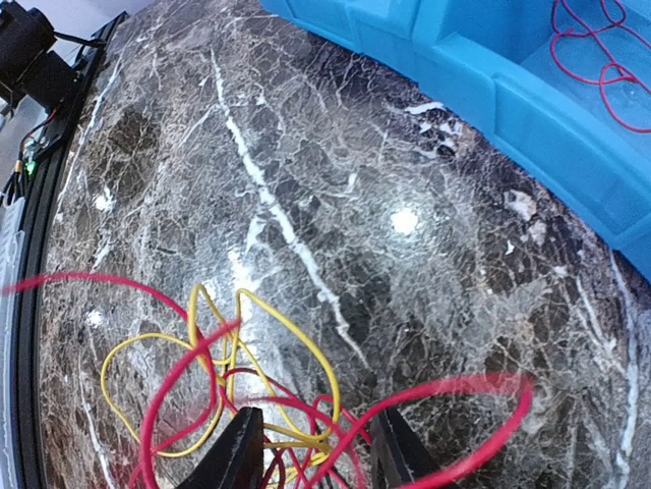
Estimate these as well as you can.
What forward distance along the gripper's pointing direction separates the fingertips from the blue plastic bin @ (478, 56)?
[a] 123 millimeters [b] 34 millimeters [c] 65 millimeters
[c] 65 millimeters

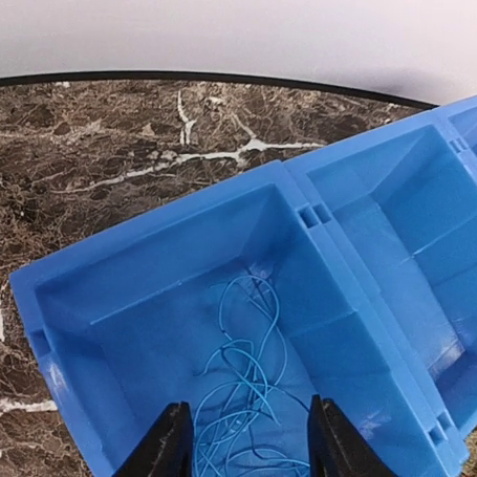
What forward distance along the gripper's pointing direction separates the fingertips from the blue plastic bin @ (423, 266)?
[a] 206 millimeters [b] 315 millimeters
[a] 206 millimeters

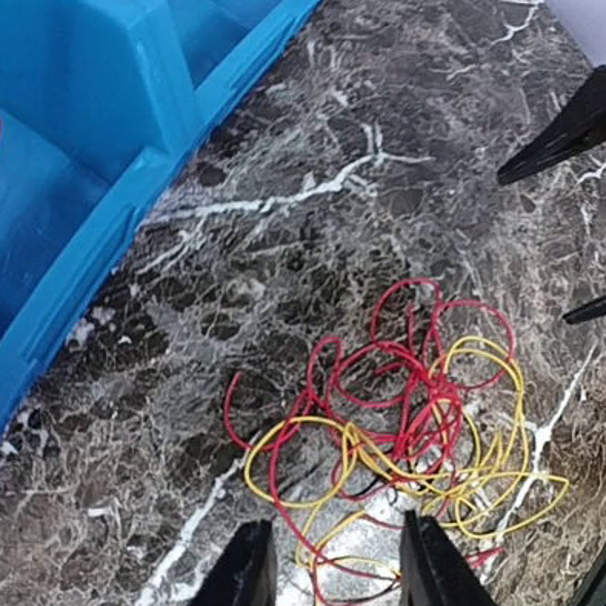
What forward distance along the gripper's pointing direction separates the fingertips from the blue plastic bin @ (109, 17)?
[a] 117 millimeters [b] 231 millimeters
[a] 117 millimeters

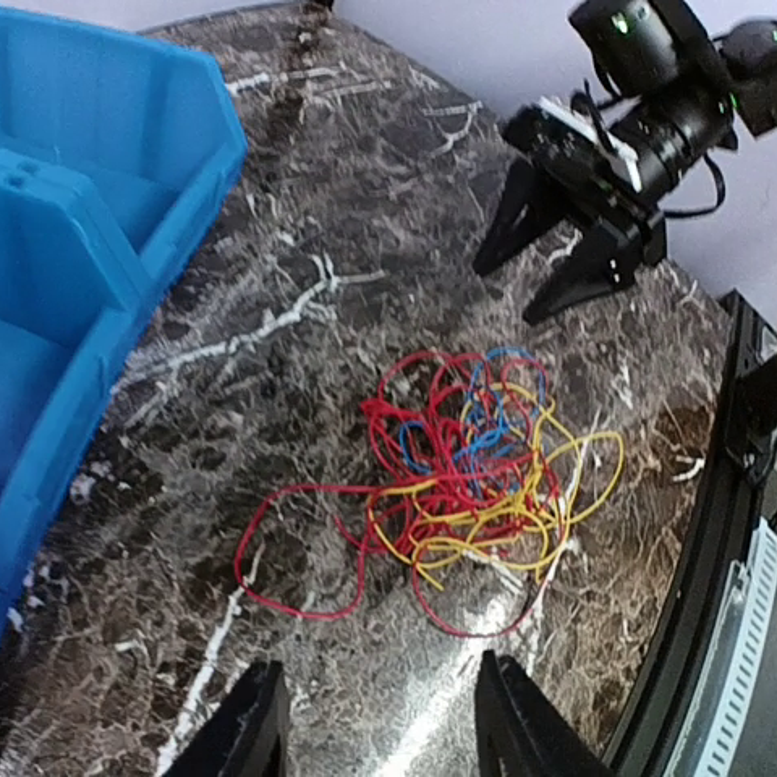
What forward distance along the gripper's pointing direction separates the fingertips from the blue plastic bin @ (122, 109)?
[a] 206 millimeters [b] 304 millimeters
[b] 304 millimeters

